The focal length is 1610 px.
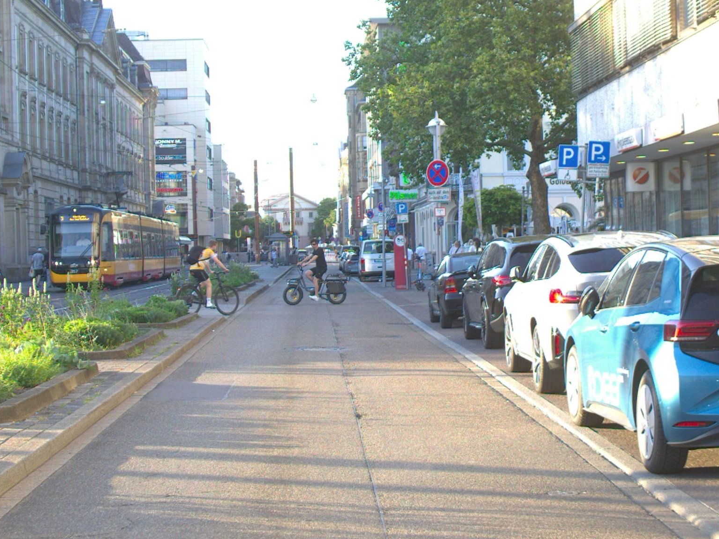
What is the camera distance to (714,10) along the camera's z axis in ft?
90.3

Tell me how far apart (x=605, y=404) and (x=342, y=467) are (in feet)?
7.94

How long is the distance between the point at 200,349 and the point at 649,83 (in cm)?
1288

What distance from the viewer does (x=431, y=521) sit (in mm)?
9107

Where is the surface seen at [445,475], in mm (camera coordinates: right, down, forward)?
(587, 1388, 10934)

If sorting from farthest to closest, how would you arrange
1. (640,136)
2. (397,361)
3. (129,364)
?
1. (640,136)
2. (397,361)
3. (129,364)

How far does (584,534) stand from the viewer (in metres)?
8.75

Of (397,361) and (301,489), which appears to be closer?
(301,489)

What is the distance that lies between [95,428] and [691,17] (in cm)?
1887

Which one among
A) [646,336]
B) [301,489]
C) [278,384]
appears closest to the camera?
[301,489]

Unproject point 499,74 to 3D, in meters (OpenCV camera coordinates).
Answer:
(4.53, -6.28, 52.19)

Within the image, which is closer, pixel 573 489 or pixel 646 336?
pixel 573 489

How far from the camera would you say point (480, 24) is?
53318 millimetres

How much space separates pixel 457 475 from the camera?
430 inches

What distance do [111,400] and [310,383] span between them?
141 inches

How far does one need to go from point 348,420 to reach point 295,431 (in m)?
0.98

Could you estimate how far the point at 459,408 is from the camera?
1534 cm

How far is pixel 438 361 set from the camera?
70.8 ft

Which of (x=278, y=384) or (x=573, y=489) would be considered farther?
(x=278, y=384)

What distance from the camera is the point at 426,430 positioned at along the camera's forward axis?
13523mm

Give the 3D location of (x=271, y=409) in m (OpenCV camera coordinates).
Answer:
(-0.84, 1.33, 15.33)

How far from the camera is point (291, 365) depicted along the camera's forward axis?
69.9 feet

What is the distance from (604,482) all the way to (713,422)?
1.00m
